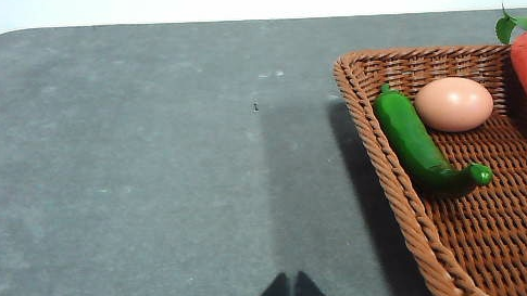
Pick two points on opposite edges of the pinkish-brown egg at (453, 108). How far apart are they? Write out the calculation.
Actual size ≈ 4.3 cm
Edge pixels: (453, 77), (453, 131)
Size in pixels = 131 − 77 = 54 px
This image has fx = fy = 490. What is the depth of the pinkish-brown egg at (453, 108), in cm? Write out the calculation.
Depth = focal length × actual size ÷ size in pixels = 490 × 4.3 ÷ 54 = 39.0 cm
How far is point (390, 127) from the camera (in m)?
0.360
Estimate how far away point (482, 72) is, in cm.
42.7
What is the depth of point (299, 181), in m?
0.367
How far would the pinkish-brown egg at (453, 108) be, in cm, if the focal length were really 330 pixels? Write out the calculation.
Depth = focal length × actual size ÷ size in pixels = 330 × 4.3 ÷ 54 = 26.3 cm
